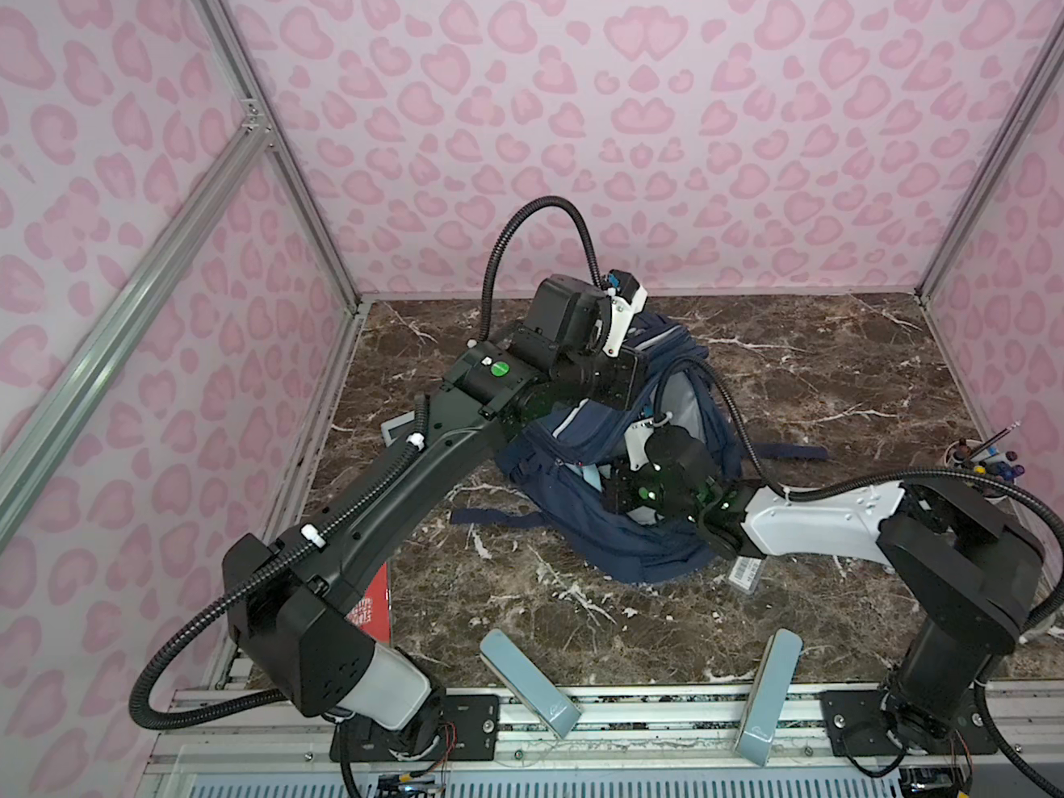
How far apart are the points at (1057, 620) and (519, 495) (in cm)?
76.8
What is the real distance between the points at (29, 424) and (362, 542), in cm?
40.7
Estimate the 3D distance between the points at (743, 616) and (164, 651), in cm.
68.1
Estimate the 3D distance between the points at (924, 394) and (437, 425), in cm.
90.8
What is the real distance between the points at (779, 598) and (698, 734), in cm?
20.7
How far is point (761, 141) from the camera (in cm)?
101.8
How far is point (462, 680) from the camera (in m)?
0.788
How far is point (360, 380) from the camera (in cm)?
110.4
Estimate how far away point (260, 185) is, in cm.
97.8
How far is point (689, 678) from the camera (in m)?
0.786
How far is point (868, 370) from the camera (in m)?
1.110
